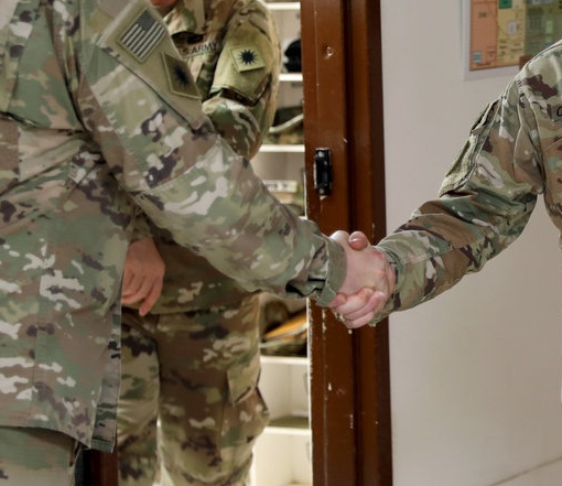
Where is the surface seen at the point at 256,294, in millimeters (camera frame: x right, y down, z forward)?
(-64, 136, 3566)

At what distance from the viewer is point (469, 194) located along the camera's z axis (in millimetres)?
2581

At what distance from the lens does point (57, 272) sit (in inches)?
75.2

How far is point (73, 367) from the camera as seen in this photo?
1.93m

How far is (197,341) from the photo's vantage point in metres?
3.42

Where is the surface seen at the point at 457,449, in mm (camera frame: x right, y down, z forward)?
(441, 515, 3364)

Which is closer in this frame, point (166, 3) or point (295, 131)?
point (166, 3)

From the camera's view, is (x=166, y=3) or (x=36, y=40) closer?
(x=36, y=40)

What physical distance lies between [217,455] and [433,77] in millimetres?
1113

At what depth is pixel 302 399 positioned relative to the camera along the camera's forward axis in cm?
525

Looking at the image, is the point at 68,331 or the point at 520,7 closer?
the point at 68,331

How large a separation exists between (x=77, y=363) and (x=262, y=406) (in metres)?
1.73

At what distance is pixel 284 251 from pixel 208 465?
1.52 metres

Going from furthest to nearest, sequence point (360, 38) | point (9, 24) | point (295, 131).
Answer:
point (295, 131)
point (360, 38)
point (9, 24)

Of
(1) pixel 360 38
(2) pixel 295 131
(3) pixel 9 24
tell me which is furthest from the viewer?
(2) pixel 295 131

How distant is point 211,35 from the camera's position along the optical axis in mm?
3453

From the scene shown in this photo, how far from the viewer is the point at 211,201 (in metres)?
1.96

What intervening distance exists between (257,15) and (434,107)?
0.53m

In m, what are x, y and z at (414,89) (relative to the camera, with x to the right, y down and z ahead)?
(0.32, -0.36, 3.19)

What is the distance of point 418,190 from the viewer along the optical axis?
3.23 meters

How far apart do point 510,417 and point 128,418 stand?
99 centimetres

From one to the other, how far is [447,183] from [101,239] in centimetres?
86

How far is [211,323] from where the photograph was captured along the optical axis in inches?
135
